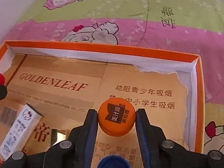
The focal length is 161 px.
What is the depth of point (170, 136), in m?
0.15
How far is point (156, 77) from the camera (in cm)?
18.8
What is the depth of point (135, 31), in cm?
24.1
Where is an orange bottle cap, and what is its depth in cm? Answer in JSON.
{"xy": [116, 117], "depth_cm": 11.4}
